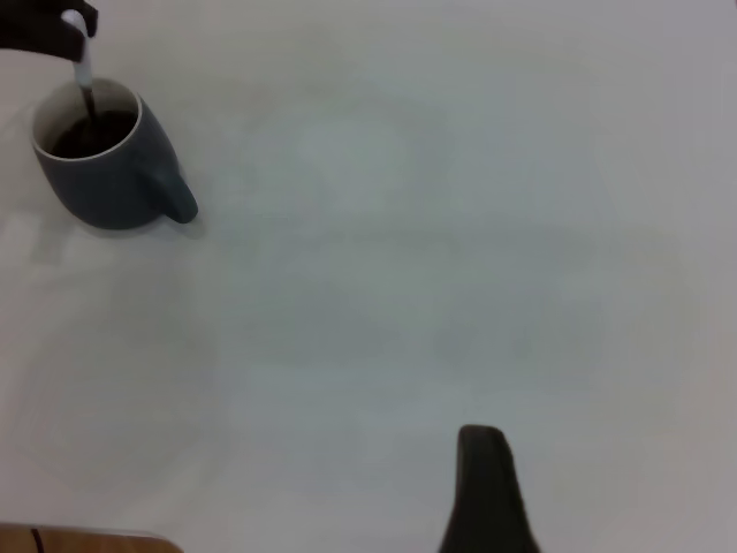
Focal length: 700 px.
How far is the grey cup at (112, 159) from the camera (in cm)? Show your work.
True span ≈ 9.0 cm
Opposite edges: (54, 189), (165, 134)
Span in the image = sqrt((165 - 54)^2 + (189 - 134)^2) = 124 px
Distance = focal length * true span / span in the image = 700 * 9.0 / 124 = 50.8 cm
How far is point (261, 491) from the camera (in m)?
0.456
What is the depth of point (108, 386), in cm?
49.2
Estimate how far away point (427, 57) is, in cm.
64.2
